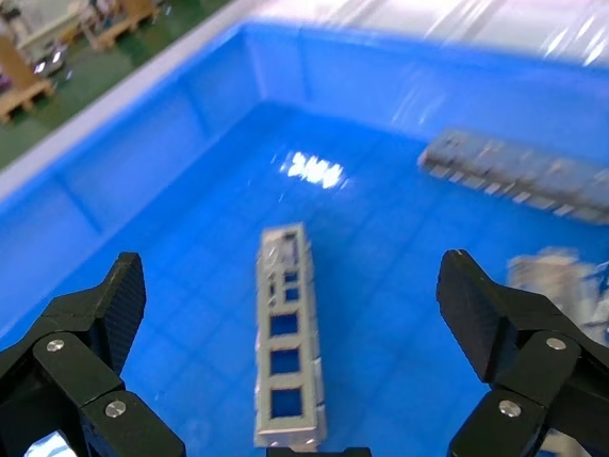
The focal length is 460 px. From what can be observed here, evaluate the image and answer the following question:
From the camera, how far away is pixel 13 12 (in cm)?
344.2

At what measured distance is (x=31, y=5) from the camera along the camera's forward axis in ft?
11.557

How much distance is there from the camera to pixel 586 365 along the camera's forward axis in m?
0.108

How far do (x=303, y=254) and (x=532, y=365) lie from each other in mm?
182

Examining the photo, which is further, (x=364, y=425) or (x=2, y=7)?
(x=2, y=7)

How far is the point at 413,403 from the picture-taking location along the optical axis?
0.228m

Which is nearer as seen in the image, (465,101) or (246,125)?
(465,101)

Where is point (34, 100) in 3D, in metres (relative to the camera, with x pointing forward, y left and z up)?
(3.363, 2.054, 0.975)

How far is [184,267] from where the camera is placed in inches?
12.05

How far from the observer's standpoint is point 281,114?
40.8 cm

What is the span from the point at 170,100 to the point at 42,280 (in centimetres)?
16.1

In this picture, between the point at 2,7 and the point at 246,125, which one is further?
the point at 2,7

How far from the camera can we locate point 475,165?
1.014 ft

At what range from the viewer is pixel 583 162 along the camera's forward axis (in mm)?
293

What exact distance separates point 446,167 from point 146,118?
21.4cm

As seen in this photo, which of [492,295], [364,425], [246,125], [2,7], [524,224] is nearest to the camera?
[492,295]

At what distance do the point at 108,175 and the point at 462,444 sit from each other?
0.996 feet

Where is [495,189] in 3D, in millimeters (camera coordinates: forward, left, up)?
(304, -120, 25)

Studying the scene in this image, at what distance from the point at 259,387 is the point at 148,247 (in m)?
0.153

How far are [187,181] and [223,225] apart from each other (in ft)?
0.209

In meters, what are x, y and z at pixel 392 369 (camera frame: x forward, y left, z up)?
(0.241, -0.044, -0.072)

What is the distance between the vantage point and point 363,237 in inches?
11.89

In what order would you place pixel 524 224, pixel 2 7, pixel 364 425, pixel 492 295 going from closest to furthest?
pixel 492 295 < pixel 364 425 < pixel 524 224 < pixel 2 7
